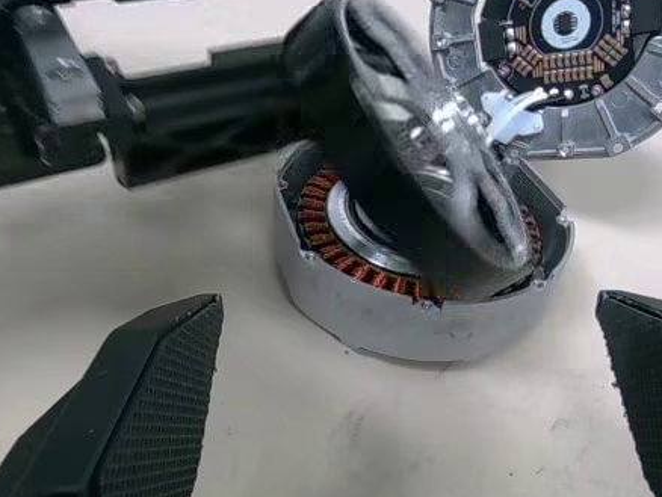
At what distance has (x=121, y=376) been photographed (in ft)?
0.233

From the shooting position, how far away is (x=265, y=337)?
0.175 meters

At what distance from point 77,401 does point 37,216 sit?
157 mm

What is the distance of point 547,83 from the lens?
202 millimetres

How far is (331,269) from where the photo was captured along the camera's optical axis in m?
0.157

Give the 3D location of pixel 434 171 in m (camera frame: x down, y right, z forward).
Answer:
(-0.016, 0.021, 0.122)

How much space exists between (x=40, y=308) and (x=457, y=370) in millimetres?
123

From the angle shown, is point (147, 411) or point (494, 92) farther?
point (494, 92)

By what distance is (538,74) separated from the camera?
7.96 inches

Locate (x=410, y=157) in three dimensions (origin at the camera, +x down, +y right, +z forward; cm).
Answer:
(-1.8, 1.6, 12.1)

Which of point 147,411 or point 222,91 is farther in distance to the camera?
point 222,91

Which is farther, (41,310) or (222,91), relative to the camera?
(41,310)

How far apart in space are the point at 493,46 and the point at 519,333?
10.0cm

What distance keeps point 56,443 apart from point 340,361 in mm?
112

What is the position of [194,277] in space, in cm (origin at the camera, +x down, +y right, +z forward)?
(0.9, -4.3, 19.1)

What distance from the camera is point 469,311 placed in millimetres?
155

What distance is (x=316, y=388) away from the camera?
16.2 cm

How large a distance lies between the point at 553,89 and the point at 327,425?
0.442ft

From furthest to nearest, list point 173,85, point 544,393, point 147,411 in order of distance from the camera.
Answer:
point 544,393
point 173,85
point 147,411

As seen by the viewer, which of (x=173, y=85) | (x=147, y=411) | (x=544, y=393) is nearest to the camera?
(x=147, y=411)

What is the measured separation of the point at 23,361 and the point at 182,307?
9.3 cm

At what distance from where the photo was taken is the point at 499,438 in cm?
15.4

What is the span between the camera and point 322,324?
17.4 centimetres
